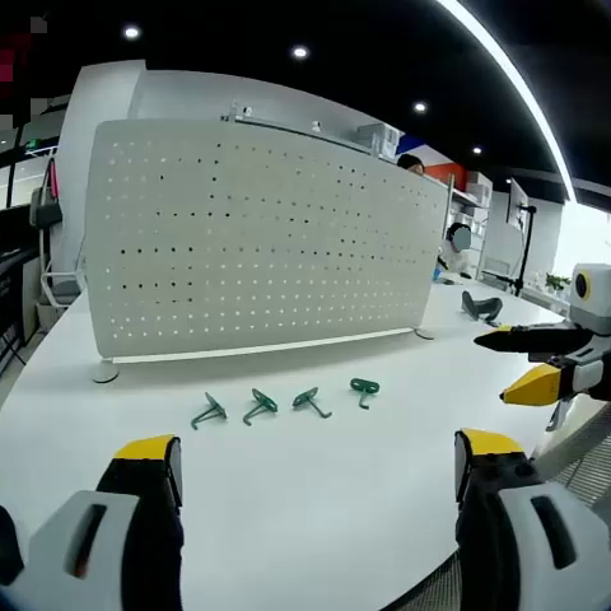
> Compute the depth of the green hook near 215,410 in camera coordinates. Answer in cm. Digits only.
30.4
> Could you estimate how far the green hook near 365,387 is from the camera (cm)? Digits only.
38.7
